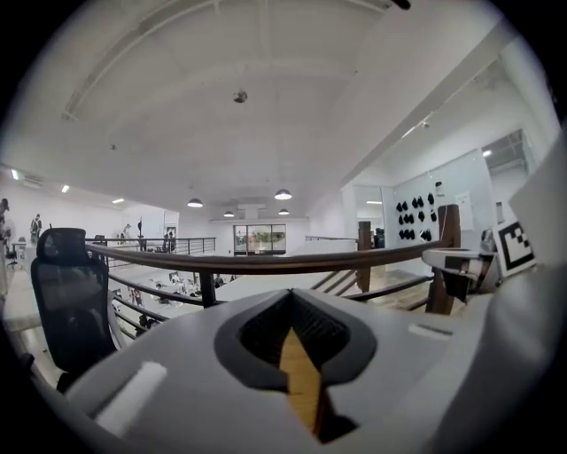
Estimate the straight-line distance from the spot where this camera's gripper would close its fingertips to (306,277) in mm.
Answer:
2056

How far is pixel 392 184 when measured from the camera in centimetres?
302.0

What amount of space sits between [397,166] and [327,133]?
80.89 inches

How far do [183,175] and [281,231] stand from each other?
498.9cm

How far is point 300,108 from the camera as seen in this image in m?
2.102

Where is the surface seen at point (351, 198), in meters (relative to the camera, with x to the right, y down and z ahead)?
(1.599, -0.678, 3.023)

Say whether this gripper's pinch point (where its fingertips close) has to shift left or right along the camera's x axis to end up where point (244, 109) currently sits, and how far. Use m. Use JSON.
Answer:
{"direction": "left", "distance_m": 0.796}

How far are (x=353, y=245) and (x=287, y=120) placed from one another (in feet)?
9.263

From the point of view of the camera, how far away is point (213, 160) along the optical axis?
11.522 feet

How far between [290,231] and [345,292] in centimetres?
484.5

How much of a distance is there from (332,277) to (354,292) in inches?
21.40

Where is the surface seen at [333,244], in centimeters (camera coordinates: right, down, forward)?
(78.1, 29.9, 209.0)

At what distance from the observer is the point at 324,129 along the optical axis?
2.666 m

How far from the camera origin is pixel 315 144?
320.6 cm

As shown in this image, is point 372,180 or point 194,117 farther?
point 372,180

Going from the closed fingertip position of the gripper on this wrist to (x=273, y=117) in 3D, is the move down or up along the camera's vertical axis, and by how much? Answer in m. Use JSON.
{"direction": "up", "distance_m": 2.308}

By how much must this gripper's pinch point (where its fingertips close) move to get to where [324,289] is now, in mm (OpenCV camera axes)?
(613, 959, 1847)

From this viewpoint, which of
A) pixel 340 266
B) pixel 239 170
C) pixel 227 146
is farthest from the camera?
pixel 239 170

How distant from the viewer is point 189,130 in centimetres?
223.7

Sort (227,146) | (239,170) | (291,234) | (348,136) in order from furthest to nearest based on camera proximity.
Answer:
1. (291,234)
2. (239,170)
3. (227,146)
4. (348,136)

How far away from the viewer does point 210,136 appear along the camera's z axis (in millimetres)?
2564

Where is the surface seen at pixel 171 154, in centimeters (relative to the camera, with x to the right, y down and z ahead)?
(-319.8, -199.9, 278.8)

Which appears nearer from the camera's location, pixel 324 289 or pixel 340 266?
pixel 340 266

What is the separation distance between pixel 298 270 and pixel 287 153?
3768mm

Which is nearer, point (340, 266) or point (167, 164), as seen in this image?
point (340, 266)

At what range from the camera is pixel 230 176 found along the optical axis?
14.942ft

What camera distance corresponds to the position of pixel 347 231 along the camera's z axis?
2995 millimetres
